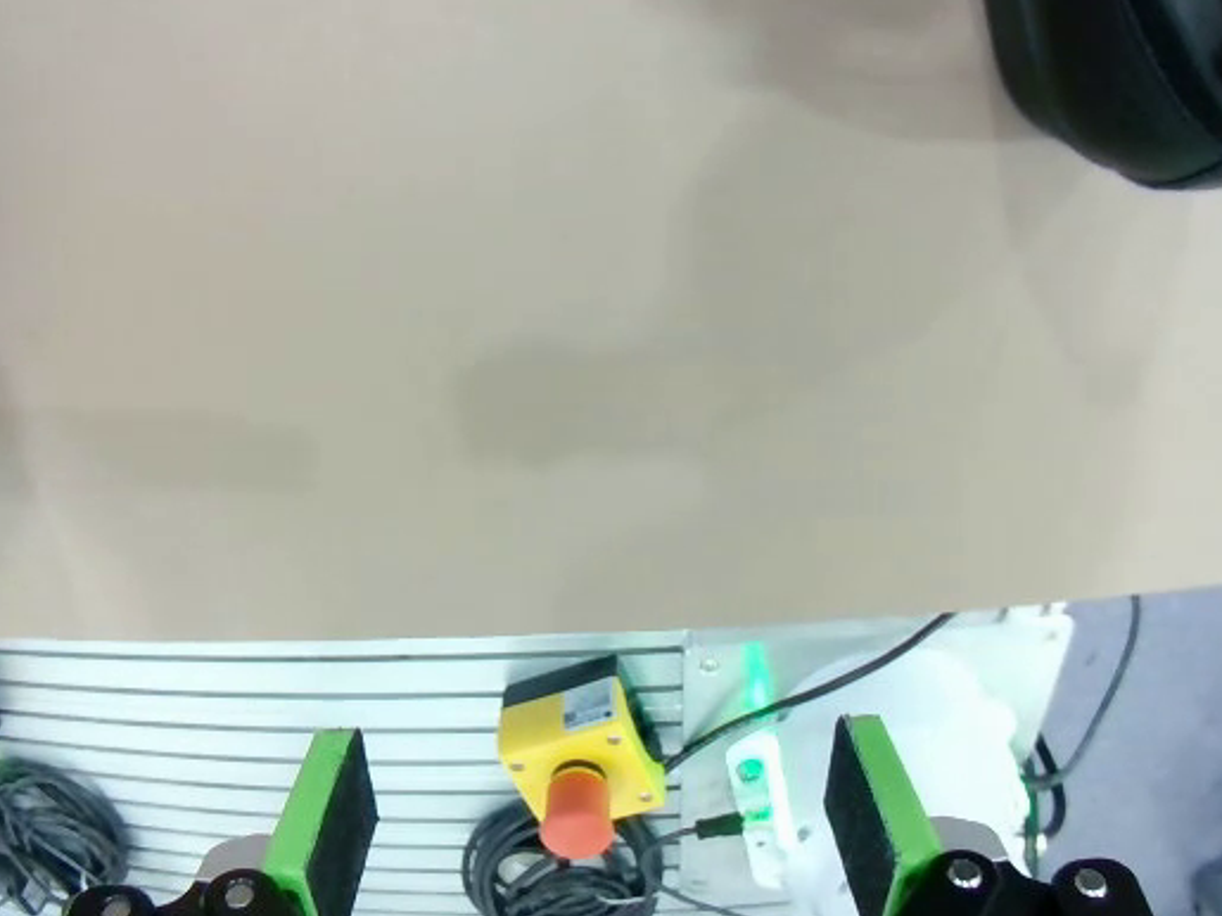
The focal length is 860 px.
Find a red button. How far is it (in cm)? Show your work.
Pixel: (575, 824)
Opposite edges: (546, 812), (608, 812)
Span in the image = 608 - 546 = 62 px
True span ≈ 3.2 cm
Distance from the camera = focal length × true span / span in the image = 860 × 3.2 / 62 = 44.4 cm
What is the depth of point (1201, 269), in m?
0.23
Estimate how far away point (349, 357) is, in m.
0.25
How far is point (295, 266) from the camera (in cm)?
23.8
